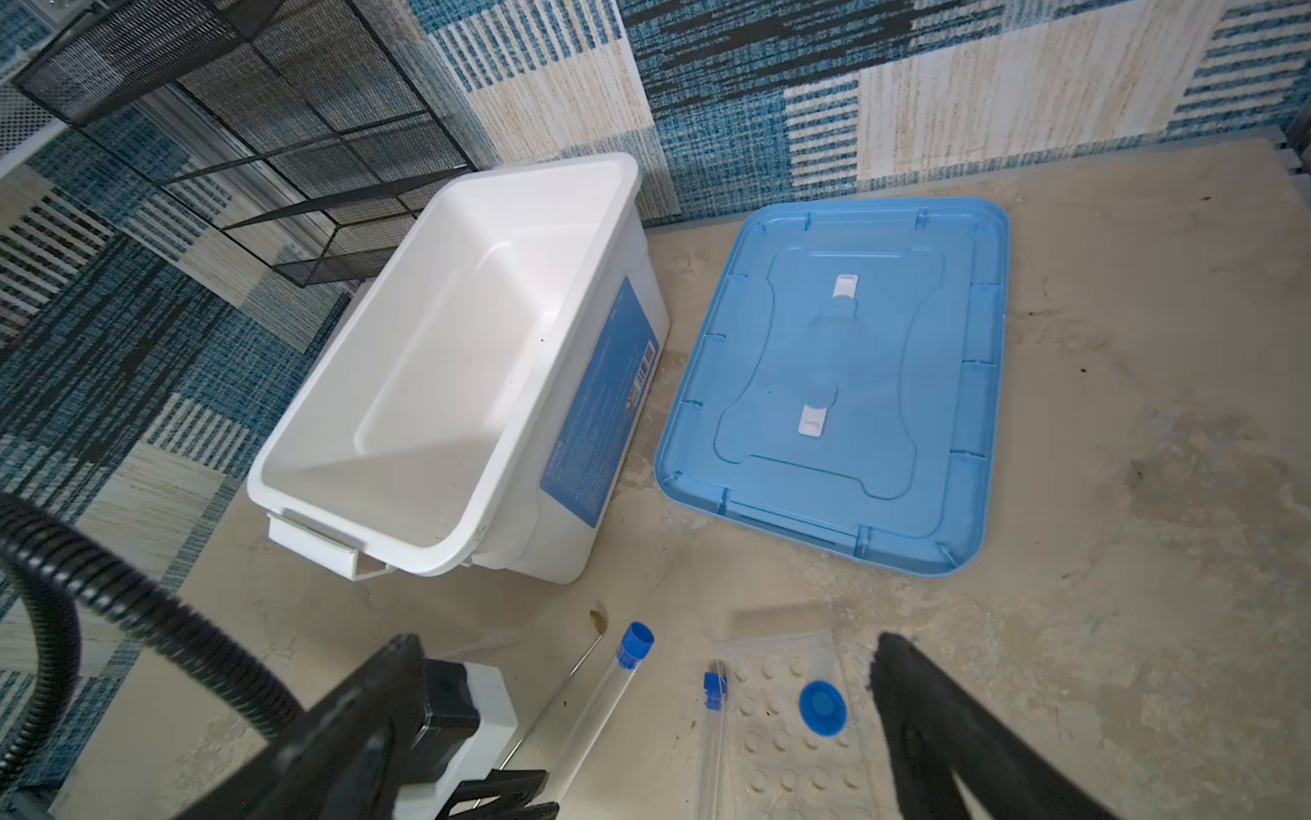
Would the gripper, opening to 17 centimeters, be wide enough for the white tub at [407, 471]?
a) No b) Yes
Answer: a) No
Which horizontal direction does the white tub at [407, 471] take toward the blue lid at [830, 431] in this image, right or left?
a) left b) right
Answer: b) right
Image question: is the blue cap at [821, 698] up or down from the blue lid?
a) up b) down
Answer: b) down
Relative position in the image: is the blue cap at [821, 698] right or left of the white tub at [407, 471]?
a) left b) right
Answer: b) right
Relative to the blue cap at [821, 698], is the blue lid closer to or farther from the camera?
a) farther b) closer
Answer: a) farther
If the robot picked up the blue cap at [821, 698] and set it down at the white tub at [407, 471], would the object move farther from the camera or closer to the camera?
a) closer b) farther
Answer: b) farther
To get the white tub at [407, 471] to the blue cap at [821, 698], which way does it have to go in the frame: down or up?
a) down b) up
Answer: a) down
